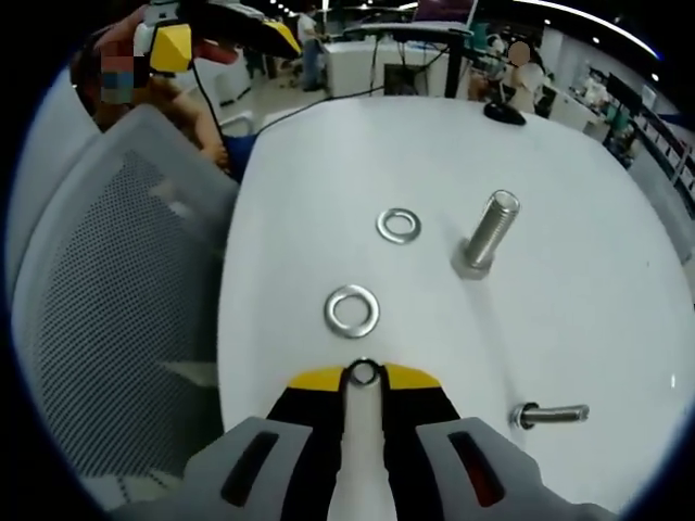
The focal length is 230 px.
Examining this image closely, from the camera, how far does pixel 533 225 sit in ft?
0.589

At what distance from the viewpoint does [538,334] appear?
125 mm

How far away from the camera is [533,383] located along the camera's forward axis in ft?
0.351

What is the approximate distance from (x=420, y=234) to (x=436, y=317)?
0.069m

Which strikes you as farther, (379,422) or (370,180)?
(370,180)

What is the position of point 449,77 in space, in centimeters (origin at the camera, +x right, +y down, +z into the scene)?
(29.5, -59.3, 50.4)

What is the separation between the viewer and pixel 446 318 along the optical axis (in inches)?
5.53

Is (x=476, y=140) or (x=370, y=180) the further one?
(x=476, y=140)

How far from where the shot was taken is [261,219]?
19.9cm

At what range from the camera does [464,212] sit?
19.0 centimetres

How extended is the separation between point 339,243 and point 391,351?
90 mm

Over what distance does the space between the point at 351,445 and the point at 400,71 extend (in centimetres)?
265.4

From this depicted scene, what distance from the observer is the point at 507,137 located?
11.21 inches

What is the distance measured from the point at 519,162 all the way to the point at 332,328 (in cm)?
32.4

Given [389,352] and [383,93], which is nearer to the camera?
[389,352]

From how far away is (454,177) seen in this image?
0.715 feet

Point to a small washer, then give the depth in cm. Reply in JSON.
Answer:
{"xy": [361, 375], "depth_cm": 12.6}

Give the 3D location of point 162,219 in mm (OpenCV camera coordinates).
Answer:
(-166, -38, 143)
